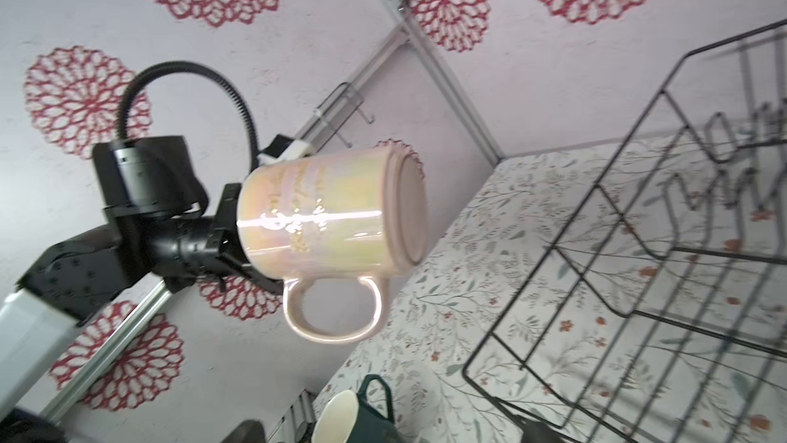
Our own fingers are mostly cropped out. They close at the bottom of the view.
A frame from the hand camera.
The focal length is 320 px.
Question: What's the distance between the gripper's fingertips and the rack at pixel <702, 253>?
Answer: Approx. 415 mm.

Question: how to center the jaws on the green mug? left or right, up or down, how much
Answer: 41 mm to the left and 271 mm down.

Question: Depth estimate for the green mug, please.
Answer: Approx. 383 mm.

